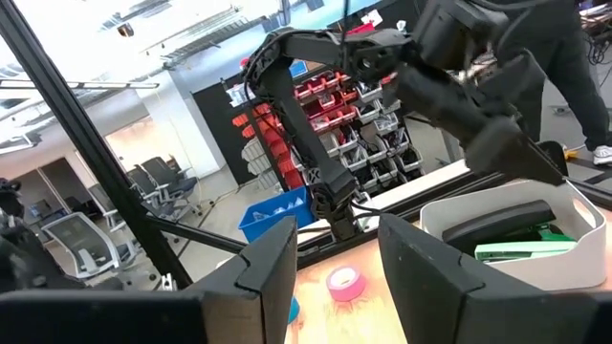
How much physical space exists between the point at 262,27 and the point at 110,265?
391.0 centimetres

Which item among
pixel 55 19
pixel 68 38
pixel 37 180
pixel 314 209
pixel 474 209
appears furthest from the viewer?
pixel 37 180

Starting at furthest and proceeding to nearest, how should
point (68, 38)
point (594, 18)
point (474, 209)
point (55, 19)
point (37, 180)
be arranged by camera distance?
1. point (37, 180)
2. point (68, 38)
3. point (55, 19)
4. point (594, 18)
5. point (474, 209)

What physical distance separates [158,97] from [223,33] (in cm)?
143.8

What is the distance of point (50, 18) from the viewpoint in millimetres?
3292

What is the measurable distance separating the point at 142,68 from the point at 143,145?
120.0cm

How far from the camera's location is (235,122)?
2744 millimetres

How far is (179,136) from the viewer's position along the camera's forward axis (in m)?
4.987

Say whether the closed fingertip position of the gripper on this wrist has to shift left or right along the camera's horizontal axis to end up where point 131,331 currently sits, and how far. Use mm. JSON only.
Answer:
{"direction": "left", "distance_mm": 31}

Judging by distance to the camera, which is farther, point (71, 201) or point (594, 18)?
point (71, 201)

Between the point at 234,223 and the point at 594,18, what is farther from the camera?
the point at 234,223

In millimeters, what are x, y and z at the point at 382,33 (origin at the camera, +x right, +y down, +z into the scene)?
(96, -180, 396)

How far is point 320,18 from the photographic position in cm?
474.9

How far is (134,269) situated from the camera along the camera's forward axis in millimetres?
3291

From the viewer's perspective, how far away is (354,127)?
7.489 ft

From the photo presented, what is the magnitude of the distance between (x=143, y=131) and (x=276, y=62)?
16.770ft

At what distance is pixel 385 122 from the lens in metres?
2.225

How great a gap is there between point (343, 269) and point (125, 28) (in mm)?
4614

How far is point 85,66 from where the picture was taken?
4107 mm

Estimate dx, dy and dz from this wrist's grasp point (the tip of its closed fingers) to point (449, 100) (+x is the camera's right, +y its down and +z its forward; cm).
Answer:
(15.2, -10.2, 24.2)

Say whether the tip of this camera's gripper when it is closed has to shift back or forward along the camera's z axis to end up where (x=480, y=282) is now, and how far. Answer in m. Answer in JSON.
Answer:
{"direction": "back", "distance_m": 0.049}

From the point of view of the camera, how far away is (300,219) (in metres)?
2.353

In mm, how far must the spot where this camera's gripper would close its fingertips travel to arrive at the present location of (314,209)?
514

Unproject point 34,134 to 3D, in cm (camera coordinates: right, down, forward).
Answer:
(-403.5, -58.3, 453.3)

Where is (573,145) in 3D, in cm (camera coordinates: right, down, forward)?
(193.2, -20.3, 222.5)

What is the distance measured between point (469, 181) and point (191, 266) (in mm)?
2987

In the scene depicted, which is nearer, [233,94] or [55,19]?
[233,94]
